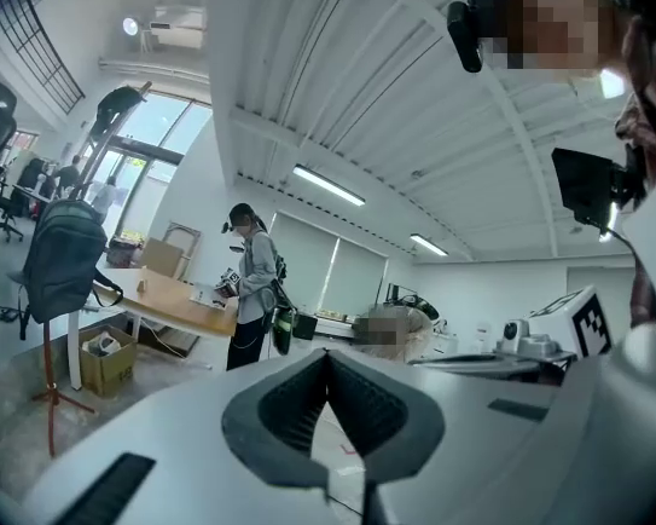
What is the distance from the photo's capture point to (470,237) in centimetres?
339.3

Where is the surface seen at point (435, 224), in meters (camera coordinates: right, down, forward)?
(2.079, -0.729, 3.213)

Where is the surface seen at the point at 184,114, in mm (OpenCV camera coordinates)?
(-3713, -3841, 3162)

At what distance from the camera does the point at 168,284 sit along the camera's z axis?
1160mm

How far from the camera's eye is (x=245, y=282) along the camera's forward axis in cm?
109.6

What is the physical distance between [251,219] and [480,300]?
4.755 meters

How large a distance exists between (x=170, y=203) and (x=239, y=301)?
3.548m

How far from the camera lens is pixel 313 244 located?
449.9cm

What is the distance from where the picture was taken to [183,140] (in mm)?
3224

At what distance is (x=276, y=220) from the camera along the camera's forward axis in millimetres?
4106

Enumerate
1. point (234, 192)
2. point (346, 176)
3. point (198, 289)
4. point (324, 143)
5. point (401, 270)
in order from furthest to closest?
point (401, 270) > point (234, 192) > point (346, 176) > point (324, 143) > point (198, 289)

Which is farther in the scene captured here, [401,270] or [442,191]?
[401,270]

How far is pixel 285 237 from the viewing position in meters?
4.203

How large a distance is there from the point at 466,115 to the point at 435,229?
2266mm

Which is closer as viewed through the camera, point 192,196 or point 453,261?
point 192,196

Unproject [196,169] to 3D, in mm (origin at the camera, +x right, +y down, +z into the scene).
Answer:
(-2848, -2003, 3183)

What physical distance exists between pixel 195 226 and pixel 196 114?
3.217 m

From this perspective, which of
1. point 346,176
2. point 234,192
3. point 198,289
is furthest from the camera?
point 234,192

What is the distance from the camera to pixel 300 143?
2123 millimetres

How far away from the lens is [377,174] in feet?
8.388

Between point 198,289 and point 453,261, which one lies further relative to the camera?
point 453,261

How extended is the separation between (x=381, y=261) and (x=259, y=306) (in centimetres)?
453.4

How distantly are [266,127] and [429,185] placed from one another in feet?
7.901
